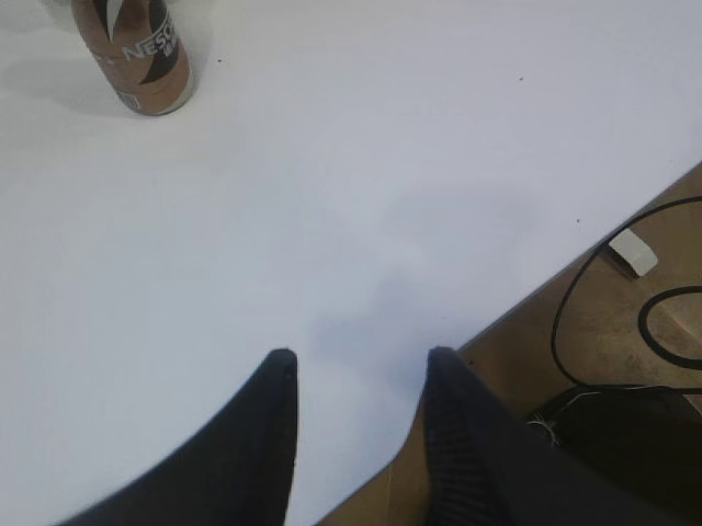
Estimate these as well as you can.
To aim straight at the bottle, how far up or down in the end effector's frame should the gripper travel (inches)? No need to be exact. Answer in a sentence.
The TCP, moving up or down in the tool frame to center on the bottle, needs to go 3 in up.
What depth does the camera see the bottle at (inches)? No need to be exact. Answer in a sentence.
The bottle is at a depth of 13 in.
The bottle is to the right of the end effector, true? Reply YES or NO.
NO
